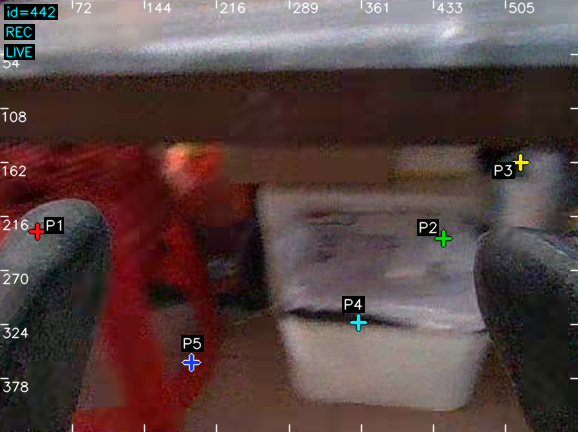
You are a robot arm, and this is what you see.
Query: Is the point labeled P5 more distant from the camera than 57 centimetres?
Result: yes
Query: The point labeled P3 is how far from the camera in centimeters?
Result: 94.6 centimetres
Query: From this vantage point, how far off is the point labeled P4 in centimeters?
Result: 82.3 centimetres
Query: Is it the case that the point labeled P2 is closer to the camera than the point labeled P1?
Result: no
